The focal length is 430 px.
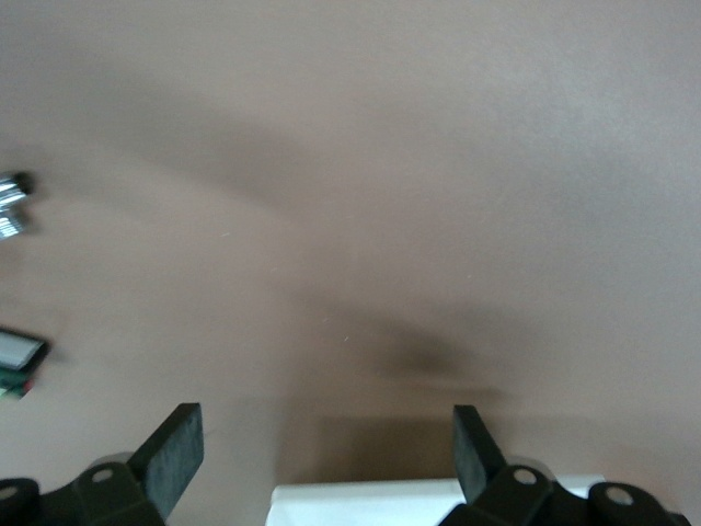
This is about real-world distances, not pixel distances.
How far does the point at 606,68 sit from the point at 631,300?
0.18 meters

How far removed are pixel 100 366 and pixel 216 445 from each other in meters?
0.13

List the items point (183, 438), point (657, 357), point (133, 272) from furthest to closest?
point (657, 357) → point (133, 272) → point (183, 438)

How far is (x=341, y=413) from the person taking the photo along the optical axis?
0.39 meters

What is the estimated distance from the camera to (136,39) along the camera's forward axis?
0.23 m

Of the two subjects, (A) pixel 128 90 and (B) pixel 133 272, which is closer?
(A) pixel 128 90

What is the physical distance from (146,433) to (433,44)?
40.6cm

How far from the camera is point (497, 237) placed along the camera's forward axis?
304mm

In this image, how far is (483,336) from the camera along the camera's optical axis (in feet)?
1.15

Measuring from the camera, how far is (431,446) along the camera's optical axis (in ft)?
1.38

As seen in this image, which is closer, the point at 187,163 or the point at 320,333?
the point at 187,163

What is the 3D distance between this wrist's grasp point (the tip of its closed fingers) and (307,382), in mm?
213

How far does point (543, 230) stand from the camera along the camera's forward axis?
0.30 metres

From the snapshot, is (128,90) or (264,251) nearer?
(128,90)

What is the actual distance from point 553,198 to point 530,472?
0.23m

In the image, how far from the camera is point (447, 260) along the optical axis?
1.025 ft

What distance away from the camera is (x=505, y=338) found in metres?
0.35

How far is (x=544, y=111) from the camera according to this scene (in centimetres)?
26.0

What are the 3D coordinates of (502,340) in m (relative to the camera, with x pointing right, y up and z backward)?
(0.124, -0.061, -0.354)

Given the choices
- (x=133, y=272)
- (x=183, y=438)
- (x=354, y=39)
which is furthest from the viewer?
(x=133, y=272)

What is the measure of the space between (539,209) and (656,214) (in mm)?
86

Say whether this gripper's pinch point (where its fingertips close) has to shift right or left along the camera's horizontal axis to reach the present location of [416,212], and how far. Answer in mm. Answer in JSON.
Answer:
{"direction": "right", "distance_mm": 53}

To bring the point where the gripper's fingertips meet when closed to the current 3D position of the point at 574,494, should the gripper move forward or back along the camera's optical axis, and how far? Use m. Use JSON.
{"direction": "back", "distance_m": 0.059}

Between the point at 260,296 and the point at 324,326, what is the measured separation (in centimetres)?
5.6

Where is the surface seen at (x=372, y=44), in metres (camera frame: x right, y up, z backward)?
(0.011, 0.126, -0.239)

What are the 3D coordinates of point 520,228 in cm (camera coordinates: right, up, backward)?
(11.9, 2.8, -30.1)

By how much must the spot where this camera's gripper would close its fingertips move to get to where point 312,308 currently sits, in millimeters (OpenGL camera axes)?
(-22, 31, -166)
